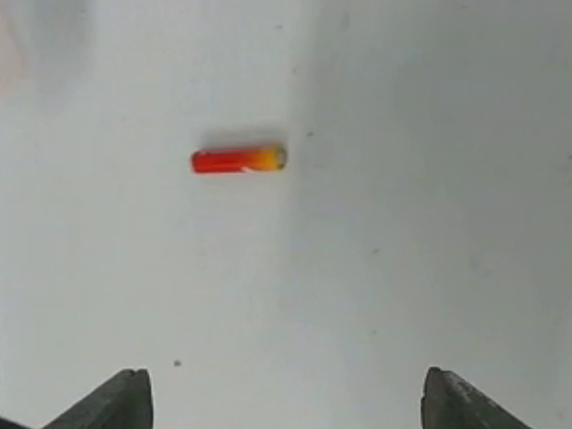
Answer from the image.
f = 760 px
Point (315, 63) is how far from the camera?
315 millimetres
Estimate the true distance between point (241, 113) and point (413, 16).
84 millimetres
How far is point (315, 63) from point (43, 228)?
172 millimetres
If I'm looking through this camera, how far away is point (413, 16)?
294 millimetres
